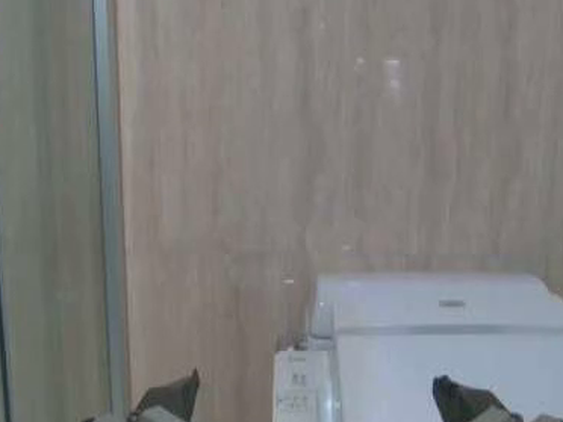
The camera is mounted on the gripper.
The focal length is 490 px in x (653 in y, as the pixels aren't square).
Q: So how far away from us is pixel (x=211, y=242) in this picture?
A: 100.1 centimetres
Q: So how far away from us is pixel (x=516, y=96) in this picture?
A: 97.4 centimetres
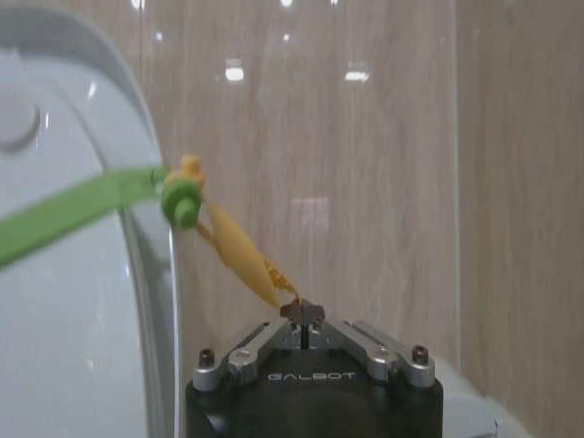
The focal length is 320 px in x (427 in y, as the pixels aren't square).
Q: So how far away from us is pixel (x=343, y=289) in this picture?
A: 60.5 centimetres
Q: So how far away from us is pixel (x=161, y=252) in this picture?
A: 17.2 centimetres
